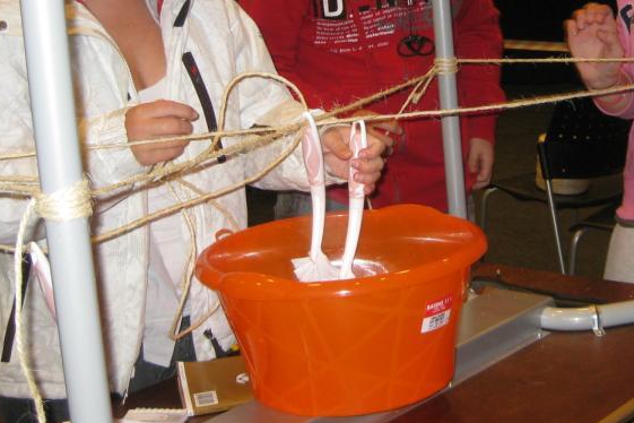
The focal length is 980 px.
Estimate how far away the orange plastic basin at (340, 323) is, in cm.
89.5
